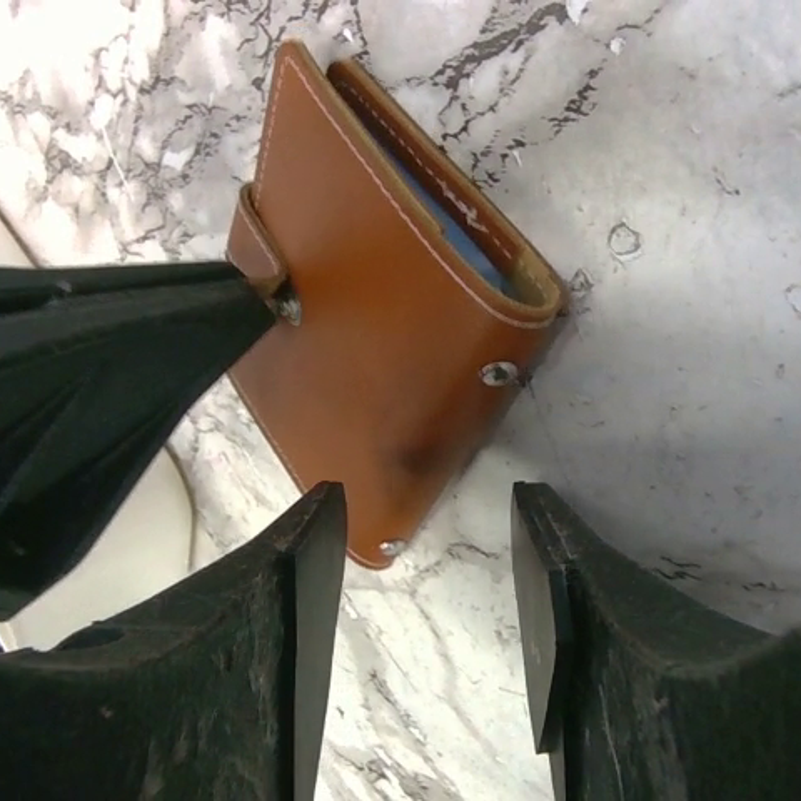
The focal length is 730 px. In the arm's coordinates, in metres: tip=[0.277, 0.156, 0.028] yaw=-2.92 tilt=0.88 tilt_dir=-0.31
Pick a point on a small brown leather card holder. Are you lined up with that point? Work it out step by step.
Small brown leather card holder: at (377, 382)
Where the gripper would land if it went straight down: (467, 475)
Gap right in the picture ≈ -0.017 m
Gap up in the picture ≈ 0.018 m
Picture right, in the arm's axes = (cos(yaw), sin(yaw)) = (cos(-2.92), sin(-2.92)) = (-0.976, -0.220)
Picture up, in the arm's axes = (-sin(yaw), cos(yaw)) = (0.220, -0.976)
Move = gap right × picture right + gap up × picture up = -0.017 × (-0.976, -0.220) + 0.018 × (0.220, -0.976) = (0.021, -0.014) m
New position = tip + move = (0.277, 0.156) + (0.021, -0.014) = (0.298, 0.142) m
Length of the move = √(0.021² + (-0.014)²) = 0.025 m
Lined up (within 0.02 m)? 0.025 ≥ 0.02, so no
